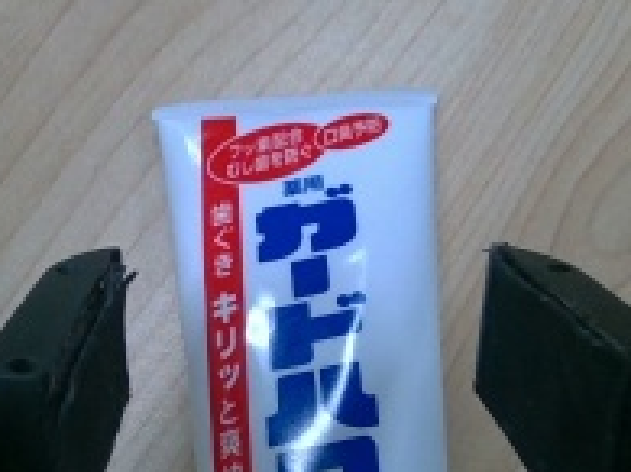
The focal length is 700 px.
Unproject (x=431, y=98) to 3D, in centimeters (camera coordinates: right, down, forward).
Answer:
(2.5, -3.0, 15.9)

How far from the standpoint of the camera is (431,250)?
0.144m

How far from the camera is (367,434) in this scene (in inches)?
4.83

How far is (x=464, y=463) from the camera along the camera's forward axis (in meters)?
0.148

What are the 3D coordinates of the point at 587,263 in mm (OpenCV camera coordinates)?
(57, 6, 158)

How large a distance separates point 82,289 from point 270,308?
0.051 metres

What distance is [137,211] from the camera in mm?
156

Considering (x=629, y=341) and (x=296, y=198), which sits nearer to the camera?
(x=629, y=341)

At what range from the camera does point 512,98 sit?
16.5 cm

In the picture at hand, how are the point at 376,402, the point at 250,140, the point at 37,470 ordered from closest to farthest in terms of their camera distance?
the point at 37,470, the point at 376,402, the point at 250,140

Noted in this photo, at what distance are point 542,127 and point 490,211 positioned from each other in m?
0.023

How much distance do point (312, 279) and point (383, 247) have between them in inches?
0.61

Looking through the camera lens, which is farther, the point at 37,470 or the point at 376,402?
the point at 376,402

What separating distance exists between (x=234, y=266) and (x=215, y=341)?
0.049ft

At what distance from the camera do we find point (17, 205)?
0.507ft

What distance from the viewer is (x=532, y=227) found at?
15.9cm

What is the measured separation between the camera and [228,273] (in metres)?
0.133

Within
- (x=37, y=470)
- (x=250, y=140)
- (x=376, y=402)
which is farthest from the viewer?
(x=250, y=140)

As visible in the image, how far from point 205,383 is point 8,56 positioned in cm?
9.4

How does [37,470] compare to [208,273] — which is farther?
[208,273]

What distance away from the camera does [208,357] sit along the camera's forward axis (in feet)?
0.418

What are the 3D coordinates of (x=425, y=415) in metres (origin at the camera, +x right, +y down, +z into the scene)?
(0.019, 0.033, 0.129)

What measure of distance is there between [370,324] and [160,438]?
0.053 metres
